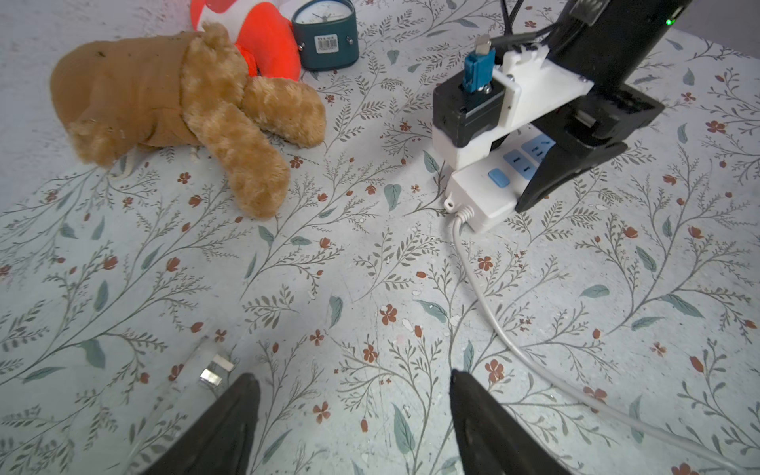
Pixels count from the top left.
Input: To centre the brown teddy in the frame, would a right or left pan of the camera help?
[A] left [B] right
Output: [A] left
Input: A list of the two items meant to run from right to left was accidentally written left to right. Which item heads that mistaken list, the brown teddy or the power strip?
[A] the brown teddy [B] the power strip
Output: [A] the brown teddy
